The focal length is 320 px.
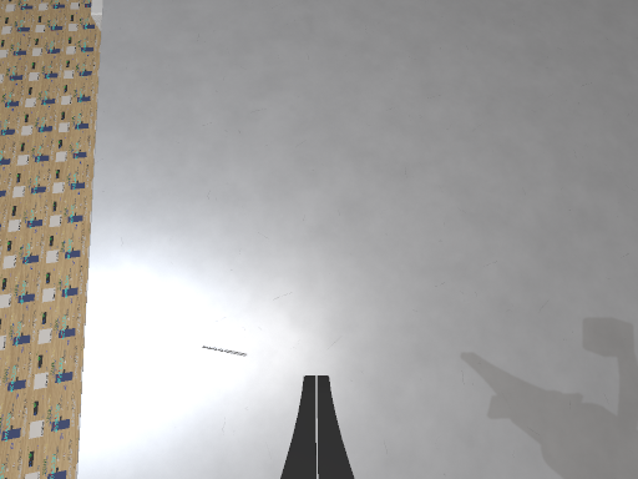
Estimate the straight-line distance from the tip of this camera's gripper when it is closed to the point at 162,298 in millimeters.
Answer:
338

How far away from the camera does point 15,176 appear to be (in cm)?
144.5

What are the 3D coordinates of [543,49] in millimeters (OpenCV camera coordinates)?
(452, -382, 640)

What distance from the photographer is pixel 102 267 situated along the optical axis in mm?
437

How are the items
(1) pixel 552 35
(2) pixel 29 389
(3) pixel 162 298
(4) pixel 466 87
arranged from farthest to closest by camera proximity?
(2) pixel 29 389 → (1) pixel 552 35 → (4) pixel 466 87 → (3) pixel 162 298

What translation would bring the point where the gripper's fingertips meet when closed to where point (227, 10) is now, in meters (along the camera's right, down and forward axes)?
(-0.172, -0.507, 0.438)

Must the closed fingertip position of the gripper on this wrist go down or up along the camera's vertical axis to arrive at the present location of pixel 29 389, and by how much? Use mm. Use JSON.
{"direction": "down", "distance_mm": 488}

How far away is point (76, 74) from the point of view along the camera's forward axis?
164.3cm

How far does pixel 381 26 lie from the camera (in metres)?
0.623

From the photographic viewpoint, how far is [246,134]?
0.522 metres

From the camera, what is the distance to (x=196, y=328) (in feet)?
1.385

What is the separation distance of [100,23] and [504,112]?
1.381 m

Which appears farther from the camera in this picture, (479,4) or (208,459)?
(479,4)

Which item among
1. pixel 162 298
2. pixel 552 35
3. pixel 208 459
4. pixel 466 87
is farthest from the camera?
pixel 552 35

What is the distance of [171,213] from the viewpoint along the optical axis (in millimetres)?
469

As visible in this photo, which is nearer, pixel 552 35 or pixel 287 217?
pixel 287 217

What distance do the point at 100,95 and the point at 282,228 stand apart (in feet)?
1.243

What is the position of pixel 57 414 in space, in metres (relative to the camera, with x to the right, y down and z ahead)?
(-0.960, 0.644, 1.172)

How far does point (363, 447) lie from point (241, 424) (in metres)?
0.153

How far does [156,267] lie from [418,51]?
0.599 m

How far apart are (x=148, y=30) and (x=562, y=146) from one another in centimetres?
76.9

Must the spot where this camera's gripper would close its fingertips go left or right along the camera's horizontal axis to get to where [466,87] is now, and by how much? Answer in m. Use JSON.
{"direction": "right", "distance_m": 0.275}

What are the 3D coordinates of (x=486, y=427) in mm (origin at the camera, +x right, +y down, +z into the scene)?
(217, 243, 413)

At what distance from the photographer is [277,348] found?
16.63 inches

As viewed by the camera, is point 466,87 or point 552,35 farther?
point 552,35

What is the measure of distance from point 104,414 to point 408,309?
407 millimetres

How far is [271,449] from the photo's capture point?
1.266ft
